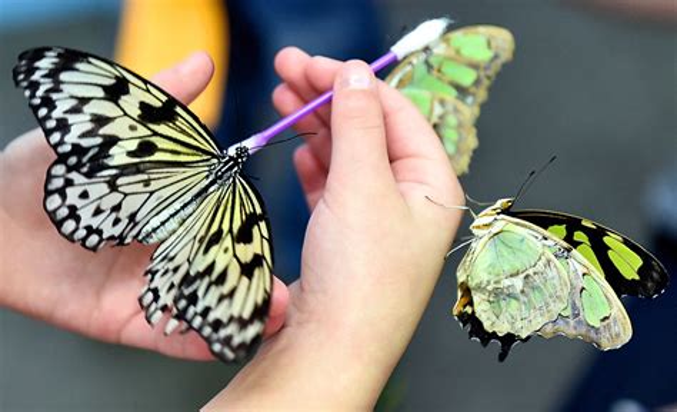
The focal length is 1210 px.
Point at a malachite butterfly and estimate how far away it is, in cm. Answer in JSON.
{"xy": [550, 279], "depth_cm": 30.7}
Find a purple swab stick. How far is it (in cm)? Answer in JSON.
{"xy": [382, 62], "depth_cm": 35.2}
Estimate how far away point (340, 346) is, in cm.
31.7
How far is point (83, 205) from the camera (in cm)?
31.9
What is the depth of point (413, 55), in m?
0.358
